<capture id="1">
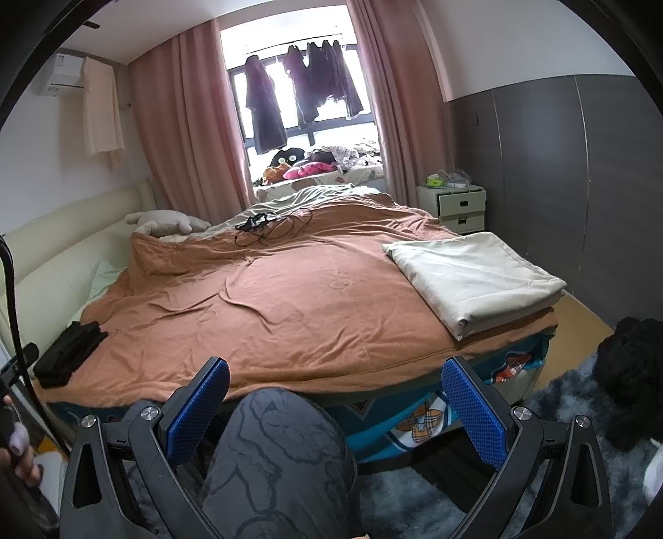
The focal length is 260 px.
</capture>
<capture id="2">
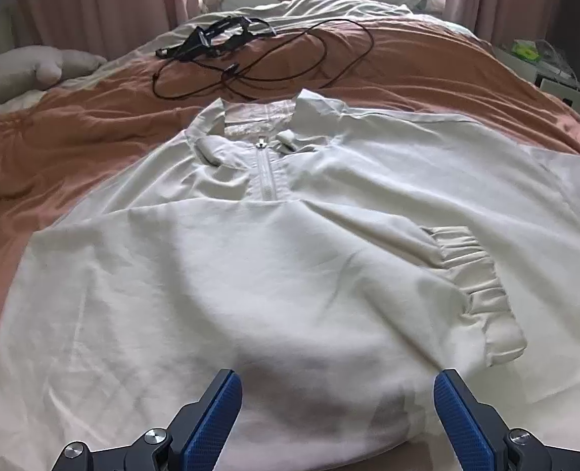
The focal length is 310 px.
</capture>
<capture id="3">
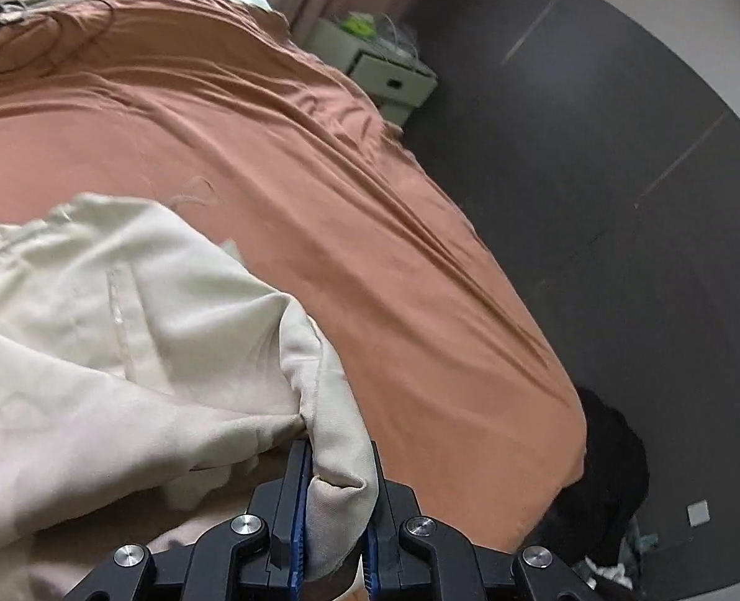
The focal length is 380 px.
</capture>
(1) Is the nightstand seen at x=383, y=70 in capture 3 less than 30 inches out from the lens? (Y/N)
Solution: N
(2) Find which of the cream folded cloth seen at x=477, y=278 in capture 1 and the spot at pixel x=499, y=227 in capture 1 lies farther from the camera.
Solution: It would be the spot at pixel x=499, y=227 in capture 1.
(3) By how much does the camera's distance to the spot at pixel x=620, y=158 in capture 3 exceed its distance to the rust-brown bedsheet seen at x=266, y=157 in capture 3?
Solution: Roughly 21.9 inches.
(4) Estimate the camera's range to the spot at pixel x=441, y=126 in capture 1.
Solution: Roughly 66.5 inches from the viewpoint.
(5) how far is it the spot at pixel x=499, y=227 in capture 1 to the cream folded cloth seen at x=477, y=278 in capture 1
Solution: They're about 56.3 inches apart.
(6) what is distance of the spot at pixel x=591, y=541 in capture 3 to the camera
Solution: It's about 32.7 inches away.
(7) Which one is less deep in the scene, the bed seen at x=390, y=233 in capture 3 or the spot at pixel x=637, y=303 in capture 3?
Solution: The bed seen at x=390, y=233 in capture 3, by the look of it.
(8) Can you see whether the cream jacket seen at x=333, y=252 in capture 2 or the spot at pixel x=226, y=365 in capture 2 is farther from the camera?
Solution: Looks like the cream jacket seen at x=333, y=252 in capture 2.
